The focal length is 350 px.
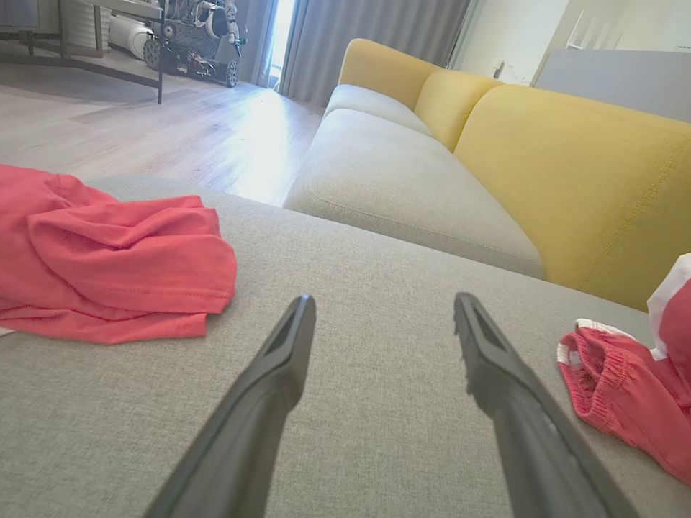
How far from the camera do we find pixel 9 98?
1.532 m

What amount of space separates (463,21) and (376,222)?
3.424m

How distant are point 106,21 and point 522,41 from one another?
290.7cm

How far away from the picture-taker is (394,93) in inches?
105.47

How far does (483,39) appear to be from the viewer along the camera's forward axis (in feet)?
8.310

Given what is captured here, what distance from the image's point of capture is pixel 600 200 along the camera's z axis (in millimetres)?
664

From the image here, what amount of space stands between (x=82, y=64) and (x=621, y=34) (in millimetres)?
2721

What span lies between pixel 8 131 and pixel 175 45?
75.95 inches

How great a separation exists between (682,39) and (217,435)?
1896mm

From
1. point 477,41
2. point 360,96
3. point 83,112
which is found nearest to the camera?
point 83,112

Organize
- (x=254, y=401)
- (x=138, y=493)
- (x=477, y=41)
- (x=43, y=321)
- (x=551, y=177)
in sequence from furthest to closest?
(x=477, y=41) > (x=551, y=177) > (x=43, y=321) > (x=138, y=493) > (x=254, y=401)

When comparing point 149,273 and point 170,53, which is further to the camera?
point 170,53

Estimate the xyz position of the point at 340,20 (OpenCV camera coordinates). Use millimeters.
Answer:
(-44, -2160, 3245)

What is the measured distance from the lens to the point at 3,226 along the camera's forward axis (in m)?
0.220

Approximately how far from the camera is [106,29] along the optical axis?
2.767 metres

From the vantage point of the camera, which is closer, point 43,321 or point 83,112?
point 43,321

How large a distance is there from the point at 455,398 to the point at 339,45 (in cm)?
372.7

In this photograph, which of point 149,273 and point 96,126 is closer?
point 149,273

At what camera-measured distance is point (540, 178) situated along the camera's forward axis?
886 millimetres

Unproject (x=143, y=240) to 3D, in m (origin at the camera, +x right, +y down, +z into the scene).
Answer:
(-0.137, -0.012, 0.253)

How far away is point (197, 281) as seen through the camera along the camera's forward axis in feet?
0.858

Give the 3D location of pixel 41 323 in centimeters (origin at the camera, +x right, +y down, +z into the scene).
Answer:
(-18.6, 4.0, 22.6)

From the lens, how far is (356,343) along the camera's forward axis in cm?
28.0
